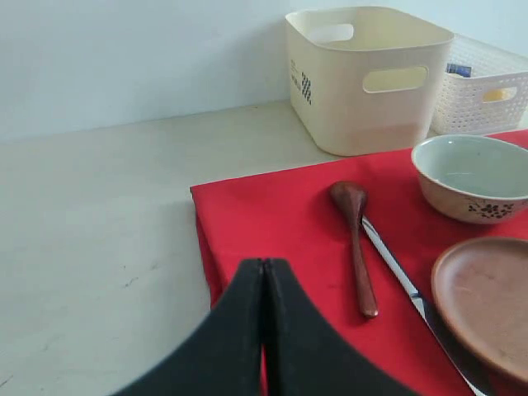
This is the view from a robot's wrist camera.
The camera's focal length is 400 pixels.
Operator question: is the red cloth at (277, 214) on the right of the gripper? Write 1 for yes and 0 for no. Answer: 1
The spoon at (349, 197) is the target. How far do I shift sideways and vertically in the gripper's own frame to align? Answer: 89 millimetres right and 94 millimetres down.
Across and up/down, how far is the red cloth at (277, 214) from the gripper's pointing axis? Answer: 14 millimetres right and 110 millimetres down.
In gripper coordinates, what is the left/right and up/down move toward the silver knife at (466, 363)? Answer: 135 millimetres right and 140 millimetres down.
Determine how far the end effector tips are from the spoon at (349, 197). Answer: 316 millimetres.
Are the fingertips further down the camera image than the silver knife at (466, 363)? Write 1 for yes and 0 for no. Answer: 0.
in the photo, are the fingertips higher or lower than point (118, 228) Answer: Lower.
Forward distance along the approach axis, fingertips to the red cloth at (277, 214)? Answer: 281 millimetres.
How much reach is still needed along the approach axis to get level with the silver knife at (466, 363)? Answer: 114 millimetres.
